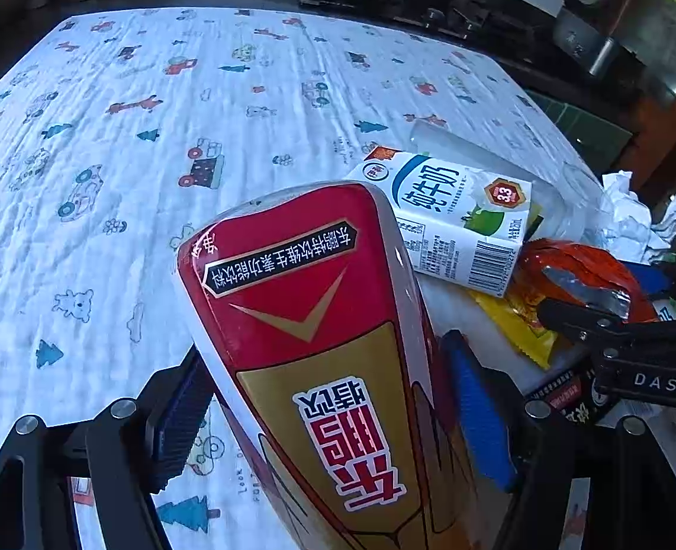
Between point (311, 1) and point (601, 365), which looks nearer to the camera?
point (601, 365)

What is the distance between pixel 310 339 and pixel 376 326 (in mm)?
16

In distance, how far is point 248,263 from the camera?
8.3cm

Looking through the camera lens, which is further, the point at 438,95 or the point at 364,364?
the point at 438,95

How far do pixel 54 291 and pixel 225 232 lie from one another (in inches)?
6.31

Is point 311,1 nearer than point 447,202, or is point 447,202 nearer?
point 447,202

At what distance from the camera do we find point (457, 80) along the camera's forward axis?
1.455ft

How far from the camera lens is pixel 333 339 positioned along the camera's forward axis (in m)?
0.084

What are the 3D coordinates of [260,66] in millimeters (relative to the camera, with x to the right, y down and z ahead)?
(-84, -221, 340)

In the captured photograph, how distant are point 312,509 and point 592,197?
1.483 feet

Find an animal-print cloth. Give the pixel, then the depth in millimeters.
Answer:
[103, 141], 233 millimeters

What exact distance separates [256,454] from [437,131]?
0.786 feet

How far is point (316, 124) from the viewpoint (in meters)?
0.298

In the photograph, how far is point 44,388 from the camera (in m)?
0.136

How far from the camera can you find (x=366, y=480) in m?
0.084

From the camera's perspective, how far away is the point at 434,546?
0.285 feet

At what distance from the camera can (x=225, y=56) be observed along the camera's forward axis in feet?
1.120

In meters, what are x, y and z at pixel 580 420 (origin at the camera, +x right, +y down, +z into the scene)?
(0.146, 0.092, 0.173)
